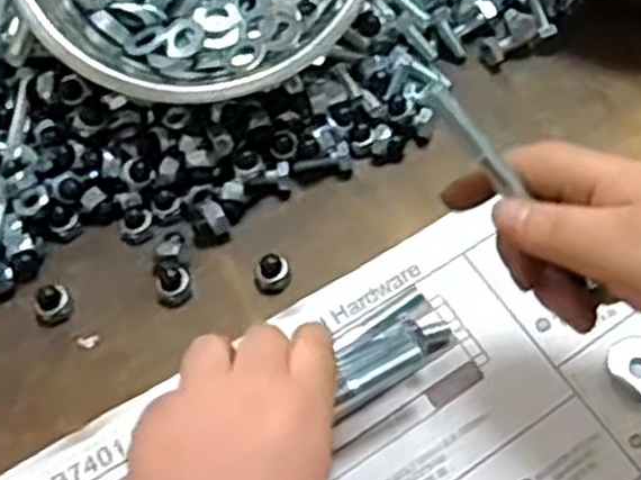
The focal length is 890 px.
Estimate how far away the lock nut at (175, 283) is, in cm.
43.5
